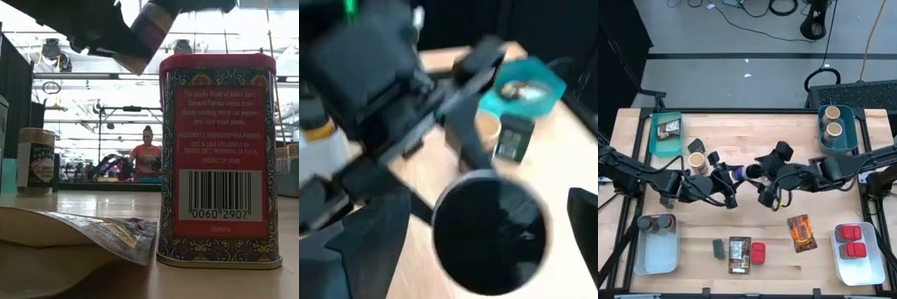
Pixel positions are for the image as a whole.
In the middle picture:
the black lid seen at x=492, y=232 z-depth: 97 mm
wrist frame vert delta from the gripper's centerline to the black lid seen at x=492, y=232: 6 mm down
